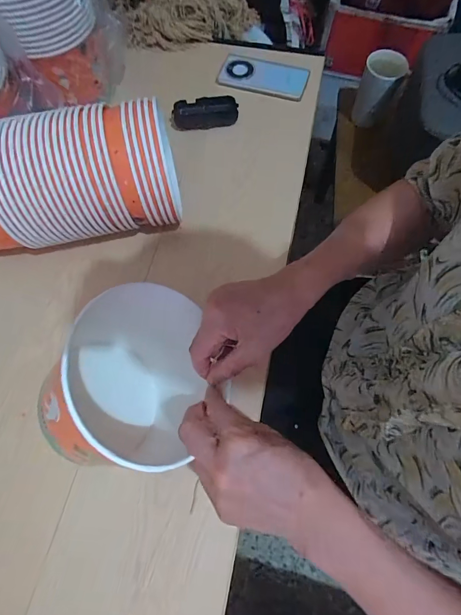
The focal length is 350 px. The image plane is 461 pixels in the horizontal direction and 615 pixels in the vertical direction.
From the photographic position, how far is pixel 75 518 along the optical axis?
51.8 centimetres

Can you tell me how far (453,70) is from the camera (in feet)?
1.842

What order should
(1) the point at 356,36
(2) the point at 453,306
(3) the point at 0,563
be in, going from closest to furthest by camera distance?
(2) the point at 453,306, (3) the point at 0,563, (1) the point at 356,36

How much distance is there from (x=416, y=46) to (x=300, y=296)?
3.998ft

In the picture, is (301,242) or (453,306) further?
(301,242)

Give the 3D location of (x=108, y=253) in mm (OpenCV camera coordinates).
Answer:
(-177, -83, 512)

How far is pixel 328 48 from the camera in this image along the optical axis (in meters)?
1.055

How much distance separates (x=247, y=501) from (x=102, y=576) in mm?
307

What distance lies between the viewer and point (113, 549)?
50.4cm

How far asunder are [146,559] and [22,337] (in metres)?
0.307

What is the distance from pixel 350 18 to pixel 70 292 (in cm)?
110.1

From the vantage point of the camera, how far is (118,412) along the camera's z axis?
0.414 metres

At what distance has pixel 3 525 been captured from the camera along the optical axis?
1.581ft

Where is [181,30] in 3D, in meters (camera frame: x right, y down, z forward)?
(-0.094, -0.533, 0.625)

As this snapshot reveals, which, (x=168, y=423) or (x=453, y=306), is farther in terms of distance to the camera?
(x=168, y=423)

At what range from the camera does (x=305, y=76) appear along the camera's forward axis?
0.624m

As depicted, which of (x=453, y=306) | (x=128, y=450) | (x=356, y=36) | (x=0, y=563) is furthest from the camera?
(x=356, y=36)

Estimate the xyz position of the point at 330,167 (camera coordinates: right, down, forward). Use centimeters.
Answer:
(32.8, -46.7, 111.2)

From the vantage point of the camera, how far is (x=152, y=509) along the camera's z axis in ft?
1.379

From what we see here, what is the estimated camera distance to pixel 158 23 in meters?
0.613

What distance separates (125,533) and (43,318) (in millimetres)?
316

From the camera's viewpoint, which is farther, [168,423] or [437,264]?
[168,423]

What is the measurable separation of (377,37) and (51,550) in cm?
144.0
